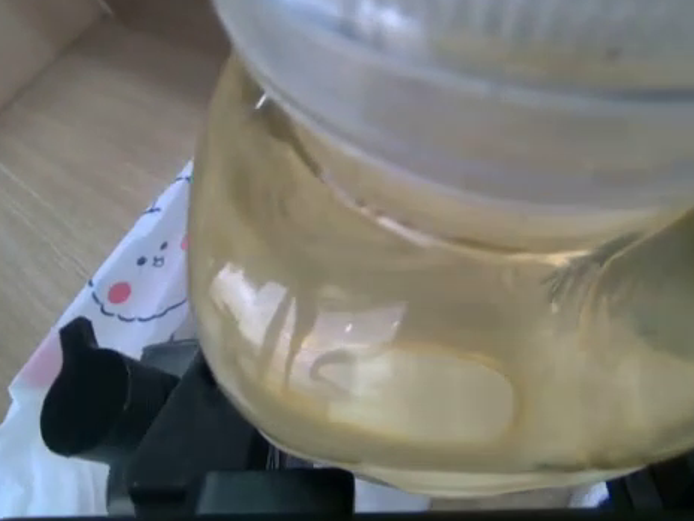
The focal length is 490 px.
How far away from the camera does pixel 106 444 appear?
15.0 cm

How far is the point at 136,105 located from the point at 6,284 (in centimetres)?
18.4

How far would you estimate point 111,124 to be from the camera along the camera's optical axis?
17.64 inches

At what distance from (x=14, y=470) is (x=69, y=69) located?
1.450 ft

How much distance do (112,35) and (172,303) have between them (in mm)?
419

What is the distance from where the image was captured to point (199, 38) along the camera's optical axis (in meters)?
0.484

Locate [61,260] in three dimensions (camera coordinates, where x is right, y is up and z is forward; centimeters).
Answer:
(-20.7, 0.0, 37.1)

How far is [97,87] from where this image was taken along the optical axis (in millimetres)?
491

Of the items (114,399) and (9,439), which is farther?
(9,439)

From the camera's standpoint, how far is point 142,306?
25.1cm

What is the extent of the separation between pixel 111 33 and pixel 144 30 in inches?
1.79

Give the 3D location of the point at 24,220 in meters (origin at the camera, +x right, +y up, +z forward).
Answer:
(-0.260, 0.033, 0.413)

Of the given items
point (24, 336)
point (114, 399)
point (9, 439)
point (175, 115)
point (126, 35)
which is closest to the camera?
point (114, 399)

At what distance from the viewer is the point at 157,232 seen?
25.2cm

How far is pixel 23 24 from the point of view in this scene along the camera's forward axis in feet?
1.634

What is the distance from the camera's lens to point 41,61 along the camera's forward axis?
522 mm

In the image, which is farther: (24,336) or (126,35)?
(126,35)
